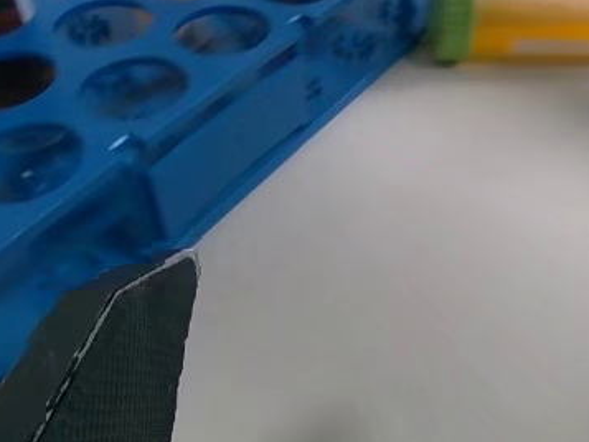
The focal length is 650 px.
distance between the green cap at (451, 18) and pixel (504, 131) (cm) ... 4.7
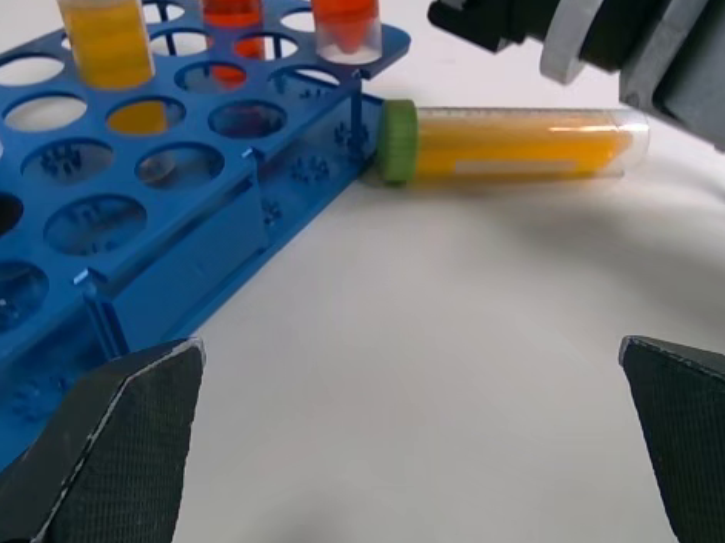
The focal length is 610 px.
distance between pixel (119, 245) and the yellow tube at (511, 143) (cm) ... 16.1
